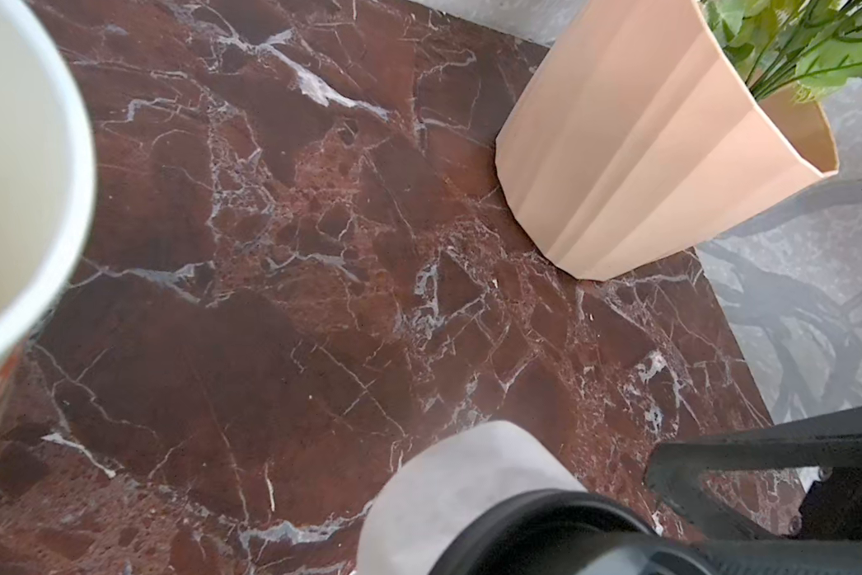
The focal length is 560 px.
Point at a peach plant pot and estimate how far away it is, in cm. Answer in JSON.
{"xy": [642, 153], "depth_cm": 34.3}
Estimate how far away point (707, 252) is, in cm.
69.6
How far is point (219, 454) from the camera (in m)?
0.242
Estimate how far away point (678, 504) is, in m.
0.173
